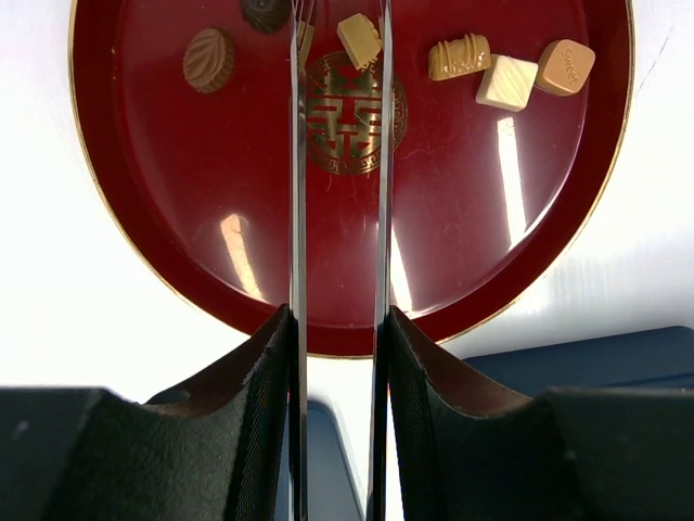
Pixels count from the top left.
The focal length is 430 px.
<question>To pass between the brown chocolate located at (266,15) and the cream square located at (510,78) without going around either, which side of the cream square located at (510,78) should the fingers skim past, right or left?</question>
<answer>left</answer>
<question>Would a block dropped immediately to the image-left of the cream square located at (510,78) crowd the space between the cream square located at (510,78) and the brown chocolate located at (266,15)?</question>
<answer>yes</answer>
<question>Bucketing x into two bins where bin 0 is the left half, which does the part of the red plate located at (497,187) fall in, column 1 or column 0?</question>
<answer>column 1</answer>
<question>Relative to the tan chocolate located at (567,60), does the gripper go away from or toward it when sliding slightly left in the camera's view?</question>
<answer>away from</answer>
